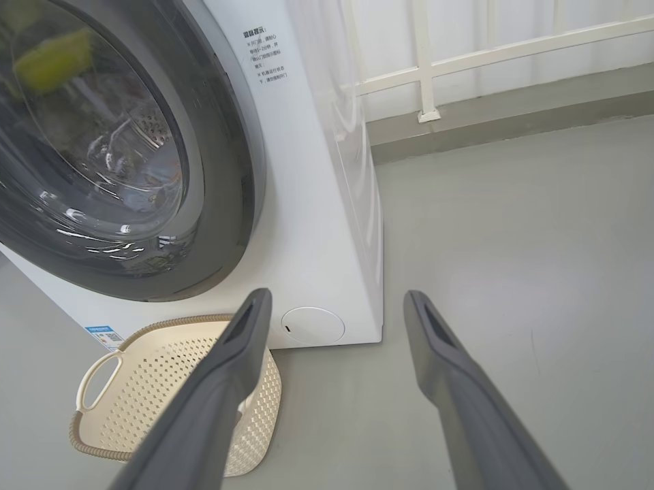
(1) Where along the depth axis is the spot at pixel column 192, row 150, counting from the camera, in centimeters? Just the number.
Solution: 33.2
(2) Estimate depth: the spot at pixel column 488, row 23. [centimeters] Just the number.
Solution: 103.7
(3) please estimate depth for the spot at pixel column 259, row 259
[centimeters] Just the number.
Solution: 47.4
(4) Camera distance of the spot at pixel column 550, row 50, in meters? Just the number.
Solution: 1.021
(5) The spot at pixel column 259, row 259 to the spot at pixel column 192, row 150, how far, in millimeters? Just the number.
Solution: 188
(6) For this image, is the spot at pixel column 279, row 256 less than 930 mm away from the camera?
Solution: yes
